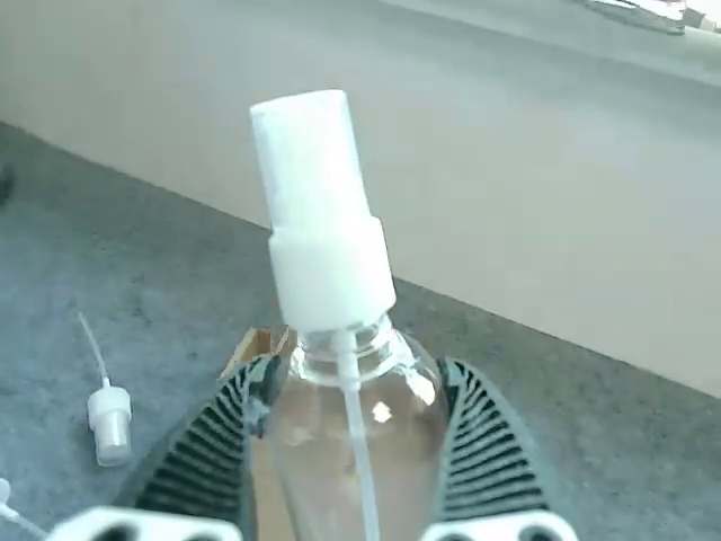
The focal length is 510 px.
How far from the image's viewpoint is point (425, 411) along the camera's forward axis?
0.353ft

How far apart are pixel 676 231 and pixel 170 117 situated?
0.507m

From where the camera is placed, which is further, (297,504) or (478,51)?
(478,51)

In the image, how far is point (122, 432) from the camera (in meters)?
0.286

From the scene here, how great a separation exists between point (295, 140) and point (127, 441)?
0.262m

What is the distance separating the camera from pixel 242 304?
43.1 centimetres

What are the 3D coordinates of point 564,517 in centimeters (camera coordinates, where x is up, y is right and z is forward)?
(-3.7, 2.9, 7.7)

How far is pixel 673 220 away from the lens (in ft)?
1.361

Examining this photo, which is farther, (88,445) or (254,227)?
(254,227)

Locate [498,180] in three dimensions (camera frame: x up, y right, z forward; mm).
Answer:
(80, 112, 453)

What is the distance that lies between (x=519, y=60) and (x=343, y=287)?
382 mm

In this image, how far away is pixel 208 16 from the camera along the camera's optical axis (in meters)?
0.498

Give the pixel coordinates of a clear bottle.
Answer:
(339,475)

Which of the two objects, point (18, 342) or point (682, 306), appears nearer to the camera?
point (18, 342)

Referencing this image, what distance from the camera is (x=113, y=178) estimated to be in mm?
586

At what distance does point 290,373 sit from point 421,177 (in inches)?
15.34

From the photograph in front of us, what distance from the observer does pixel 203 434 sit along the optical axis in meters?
0.092

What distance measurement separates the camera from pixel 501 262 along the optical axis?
1.571 ft
